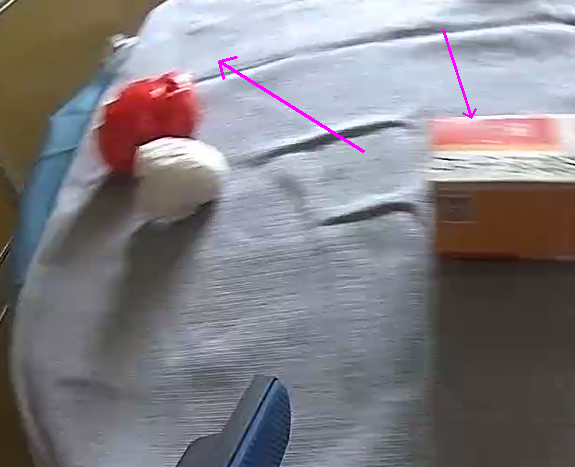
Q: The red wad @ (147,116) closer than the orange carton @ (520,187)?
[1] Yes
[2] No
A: 2
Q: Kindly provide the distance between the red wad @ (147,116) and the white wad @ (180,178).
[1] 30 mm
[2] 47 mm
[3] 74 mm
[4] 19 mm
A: 3
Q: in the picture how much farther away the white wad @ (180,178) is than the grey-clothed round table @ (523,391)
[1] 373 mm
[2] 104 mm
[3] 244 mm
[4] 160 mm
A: 2
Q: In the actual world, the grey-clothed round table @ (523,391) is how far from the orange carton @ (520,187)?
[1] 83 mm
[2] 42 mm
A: 1
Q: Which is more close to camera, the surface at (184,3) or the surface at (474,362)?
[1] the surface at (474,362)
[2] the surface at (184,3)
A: 1
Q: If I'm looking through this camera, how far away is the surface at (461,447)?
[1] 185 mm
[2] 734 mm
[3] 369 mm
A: 1
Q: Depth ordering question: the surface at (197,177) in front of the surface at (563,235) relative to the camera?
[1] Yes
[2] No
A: 2
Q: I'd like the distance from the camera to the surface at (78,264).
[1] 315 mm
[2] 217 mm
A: 1
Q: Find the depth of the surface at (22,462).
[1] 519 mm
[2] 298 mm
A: 1
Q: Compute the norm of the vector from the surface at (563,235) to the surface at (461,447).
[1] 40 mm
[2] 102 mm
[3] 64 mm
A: 2
